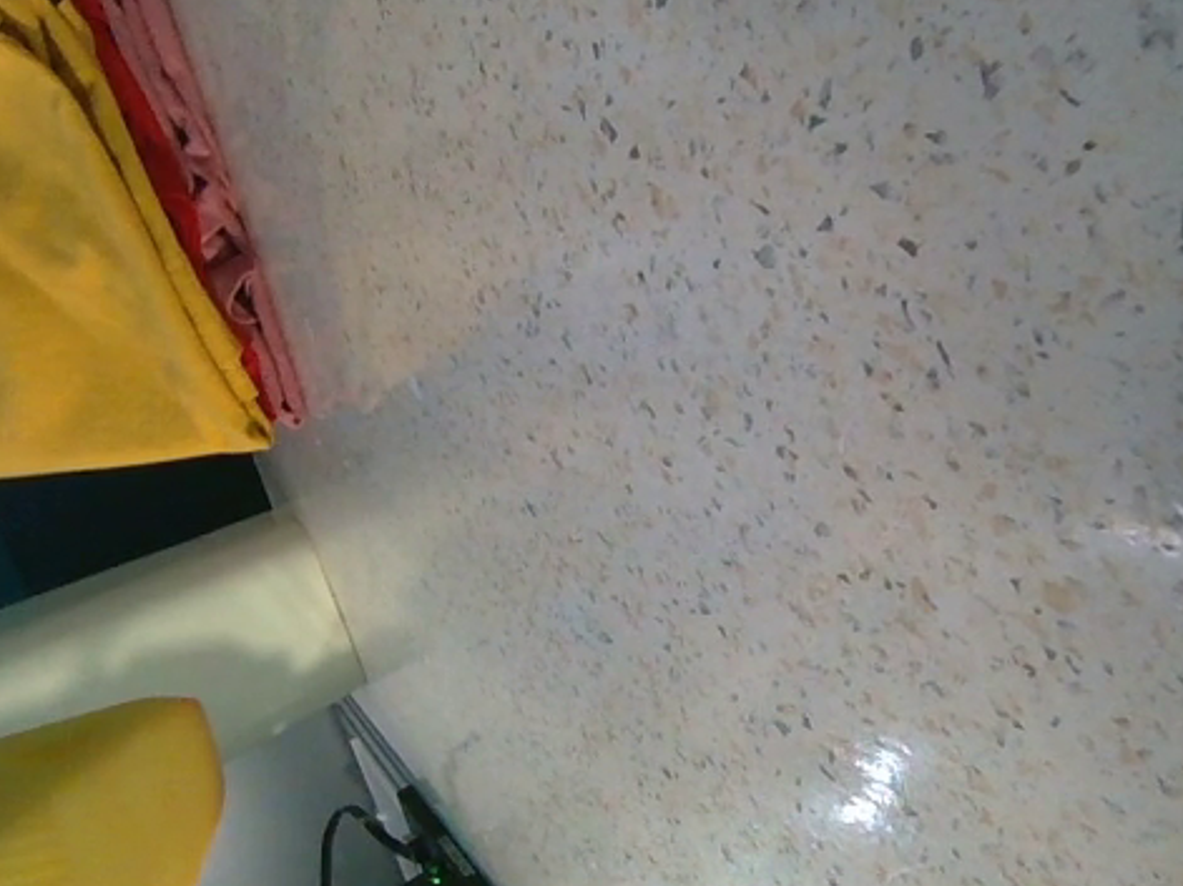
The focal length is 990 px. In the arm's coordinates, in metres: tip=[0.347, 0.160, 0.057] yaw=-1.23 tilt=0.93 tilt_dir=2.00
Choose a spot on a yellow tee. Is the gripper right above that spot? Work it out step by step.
Yellow tee: at (31, 272)
Where the gripper would land: (1021, 543)
Error right in the image ≈ -0.430 m
Error up in the image ≈ -0.090 m (measured parallel to the ground, though from here the point appears above the landing spot)
Image right, in the arm's axes = (cos(yaw), sin(yaw)) = (cos(-1.23), sin(-1.23)) = (0.334, -0.942)
Image up, in the arm's axes = (-sin(yaw), cos(yaw)) = (0.942, 0.334)
Move = error right · image right + error up · image up = -0.430 · (0.334, -0.942) + (-0.090) · (0.942, 0.334) = (-0.228, 0.375) m
Goal = tip + move = (0.347, 0.160) + (-0.228, 0.375) = (0.119, 0.535) m
Distance to move = √((-0.228)² + 0.375²) = 0.439 m
Lined up (within 0.02 m)? 0.439 ≥ 0.02, so no
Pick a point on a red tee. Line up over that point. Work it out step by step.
Red tee: at (179, 199)
Where the gripper would land: (1021, 543)
Error right in the image ≈ -0.404 m
Error up in the image ≈ -0.065 m (measured parallel to the ground, though from here the point appears above the landing spot)
Image right, in the arm's axes = (cos(yaw), sin(yaw)) = (cos(-1.23), sin(-1.23)) = (0.334, -0.942)
Image up, in the arm's axes = (-sin(yaw), cos(yaw)) = (0.942, 0.334)
Move = error right · image right + error up · image up = -0.404 · (0.334, -0.942) + (-0.065) · (0.942, 0.334) = (-0.196, 0.359) m
Goal = tip + move = (0.347, 0.160) + (-0.196, 0.359) = (0.151, 0.519) m
Distance to move = √((-0.196)² + 0.359²) = 0.409 m
Already lined up (within 0.02 m)? 0.409 ≥ 0.02, so no
